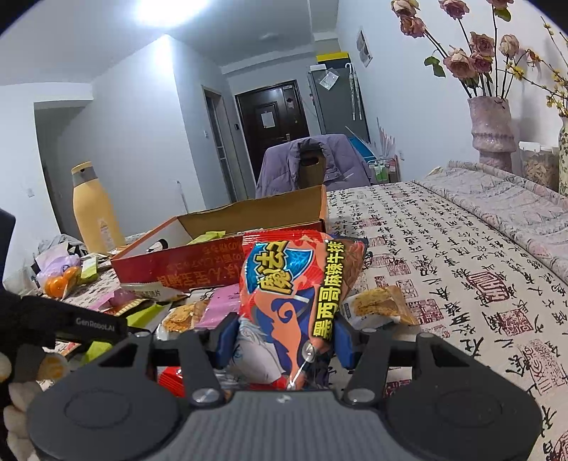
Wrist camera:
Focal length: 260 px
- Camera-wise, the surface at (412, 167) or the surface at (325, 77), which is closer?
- Between the surface at (412, 167) and the surface at (325, 77), the one more in the foreground is the surface at (412, 167).
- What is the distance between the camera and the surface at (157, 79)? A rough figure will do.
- The image puts the surface at (157, 79) at a depth of 2.3 metres.
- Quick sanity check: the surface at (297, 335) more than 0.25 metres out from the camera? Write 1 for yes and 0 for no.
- 0
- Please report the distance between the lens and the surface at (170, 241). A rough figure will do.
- From where the picture was taken, the surface at (170, 241) is about 0.5 metres away.
